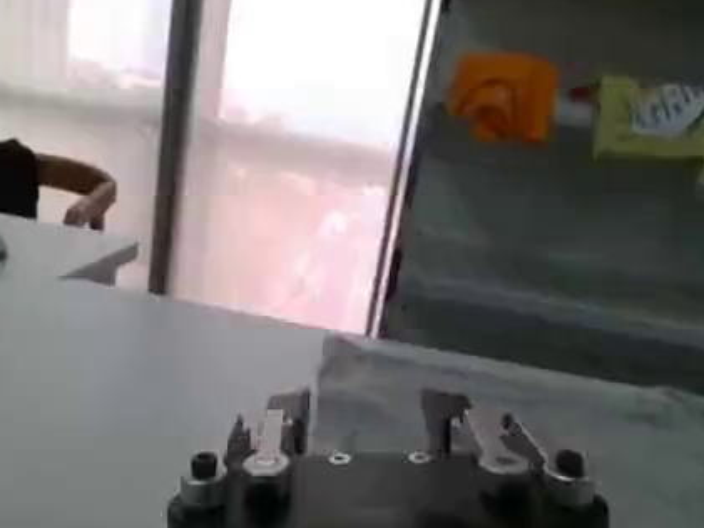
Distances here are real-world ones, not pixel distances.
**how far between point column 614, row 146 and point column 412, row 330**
679mm

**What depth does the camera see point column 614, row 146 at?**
982mm

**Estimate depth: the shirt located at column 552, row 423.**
433mm

